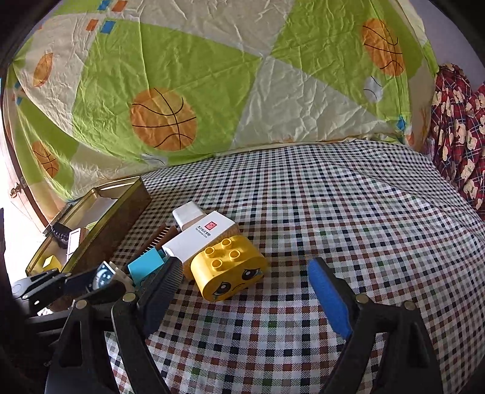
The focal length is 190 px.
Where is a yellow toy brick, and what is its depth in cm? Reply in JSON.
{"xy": [224, 268], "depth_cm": 13.6}
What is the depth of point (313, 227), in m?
0.20
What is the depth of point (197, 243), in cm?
17.9
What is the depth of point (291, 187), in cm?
27.5
